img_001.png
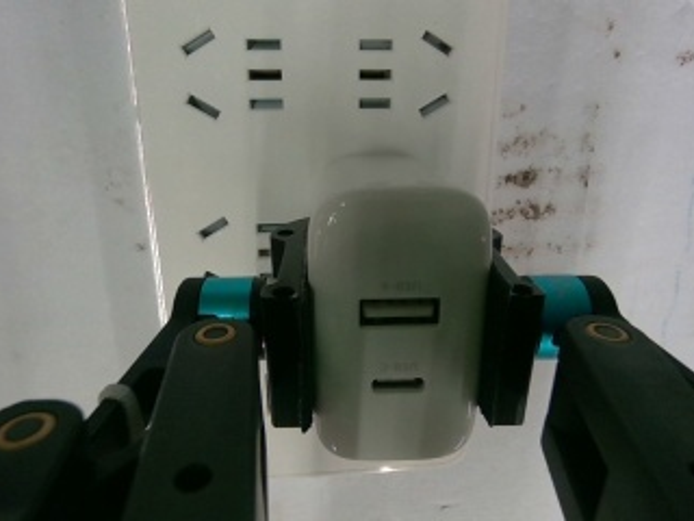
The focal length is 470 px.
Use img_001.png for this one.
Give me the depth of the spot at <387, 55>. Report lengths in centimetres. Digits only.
10.7
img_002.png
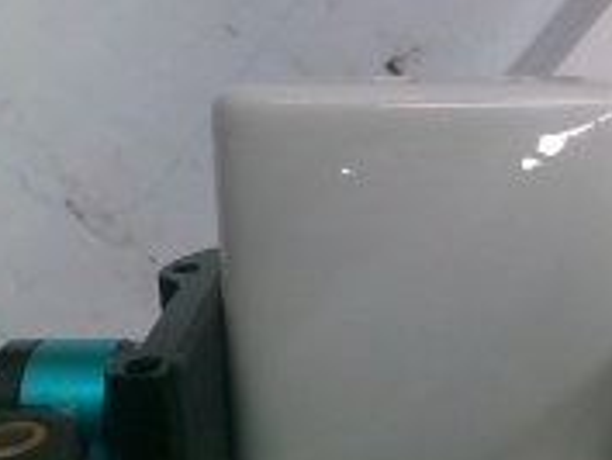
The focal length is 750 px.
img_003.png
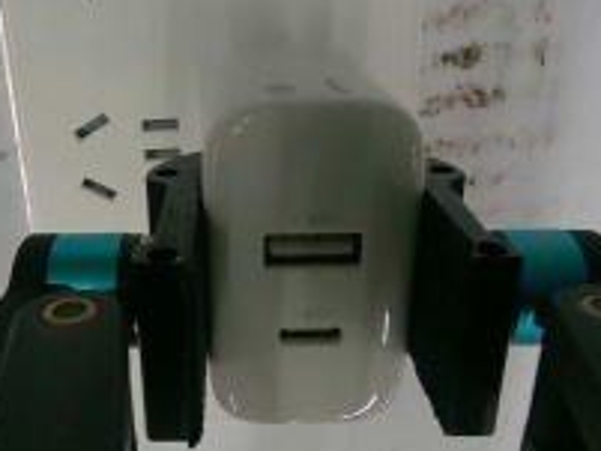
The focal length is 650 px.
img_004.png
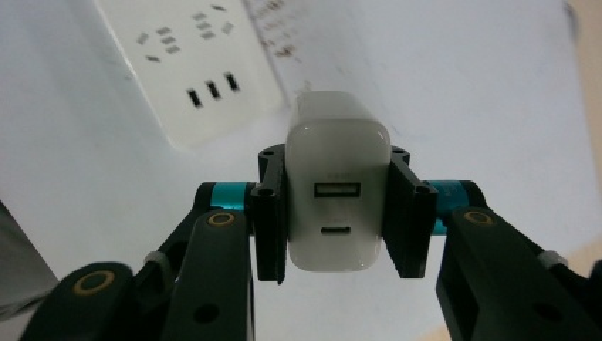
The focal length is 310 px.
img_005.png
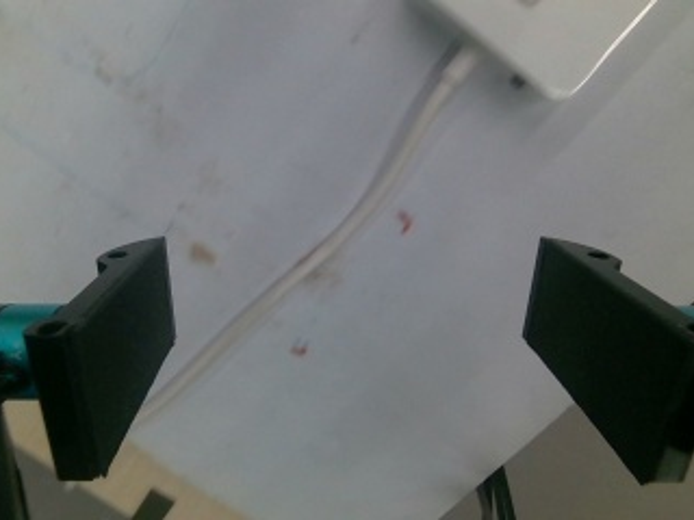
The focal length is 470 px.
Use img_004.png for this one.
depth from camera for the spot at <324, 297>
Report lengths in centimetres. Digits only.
28.9
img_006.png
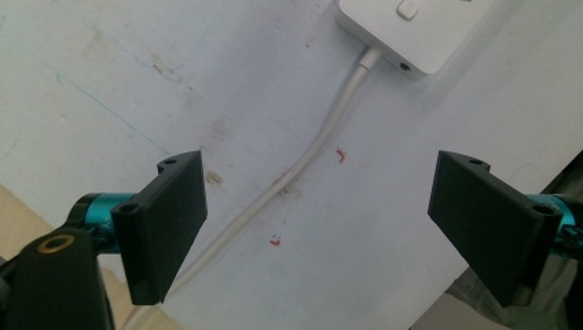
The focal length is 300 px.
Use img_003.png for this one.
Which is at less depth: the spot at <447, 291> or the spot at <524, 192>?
spot at <447, 291>
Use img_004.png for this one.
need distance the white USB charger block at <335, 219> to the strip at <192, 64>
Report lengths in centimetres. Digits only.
16.4
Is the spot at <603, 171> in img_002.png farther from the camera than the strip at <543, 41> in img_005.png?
no
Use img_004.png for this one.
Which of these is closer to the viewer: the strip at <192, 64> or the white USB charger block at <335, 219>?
white USB charger block
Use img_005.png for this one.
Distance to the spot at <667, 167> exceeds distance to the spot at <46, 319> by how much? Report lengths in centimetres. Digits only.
17.0
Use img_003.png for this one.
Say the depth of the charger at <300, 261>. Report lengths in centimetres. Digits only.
9.7
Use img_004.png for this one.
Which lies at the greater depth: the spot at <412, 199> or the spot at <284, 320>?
spot at <284, 320>
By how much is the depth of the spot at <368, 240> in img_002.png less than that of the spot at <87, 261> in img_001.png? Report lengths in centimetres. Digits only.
5.8
